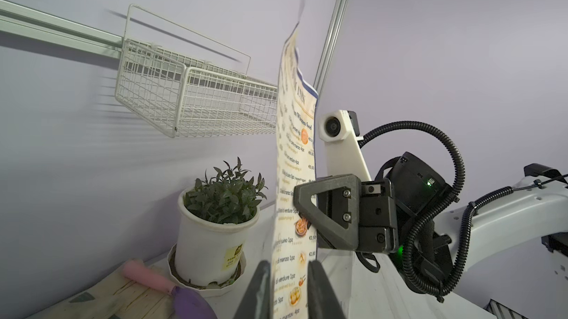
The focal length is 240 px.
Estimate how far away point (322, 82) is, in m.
0.926
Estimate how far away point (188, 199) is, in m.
0.470
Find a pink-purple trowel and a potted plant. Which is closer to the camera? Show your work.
Pink-purple trowel: at (192, 308), depth ≈ 38.8 cm
Potted plant: at (218, 206), depth ≈ 45.1 cm
Compare the depths: 38.8 < 45.1
Closer: pink-purple trowel
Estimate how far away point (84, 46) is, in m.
0.293
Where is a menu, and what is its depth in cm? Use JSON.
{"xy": [295, 238], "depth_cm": 17.9}
